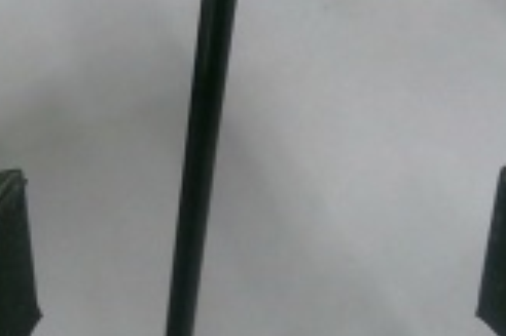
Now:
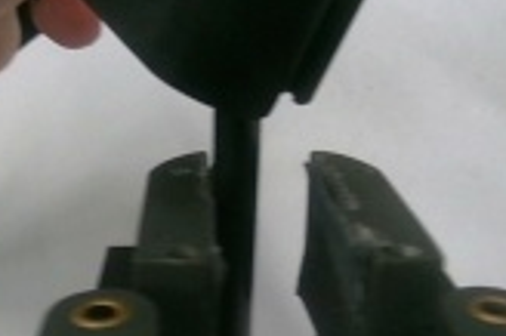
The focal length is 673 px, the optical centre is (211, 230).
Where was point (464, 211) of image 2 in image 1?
[401, 124]
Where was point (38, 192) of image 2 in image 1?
[8, 100]
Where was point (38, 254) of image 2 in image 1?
[8, 158]
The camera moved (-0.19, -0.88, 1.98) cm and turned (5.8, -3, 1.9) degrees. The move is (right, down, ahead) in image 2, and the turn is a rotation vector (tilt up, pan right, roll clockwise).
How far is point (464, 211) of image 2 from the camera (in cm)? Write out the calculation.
Match in image 1: (401, 124)
Lens distortion: small
Without the rotation = (401, 124) rotated by (-5.8, 3, -1.9) degrees = (435, 185)
Shift in x = 435 - 464 = -29 px
Pixels from centre = 435 - 211 = 224 px
Depth = (focal length * move right - pixels from centre * move ahead) / shift = (673 * (-0.19) - 224 * 1.98) / (-29) = (-127.87 - 443.52) / (-29) = -571.39 / (-29) = 19.7 cm
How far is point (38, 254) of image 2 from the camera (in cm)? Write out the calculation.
Match in image 1: (8, 158)
Lens distortion: small
Without the rotation = (8, 158) rotated by (-5.8, 3, -1.9) degrees = (46, 233)
Shift in y = 233 - 254 = -21 px
Pixels from centre = 233 - 230 = 3 px
Depth = (focal length * move down - pixels from centre * move ahead) / shift = (673 * (-0.88) - 3 * 1.98) / (-21) = (-592.24 - 5.94) / (-21) = -598.18 / (-21) = 28.5 cm
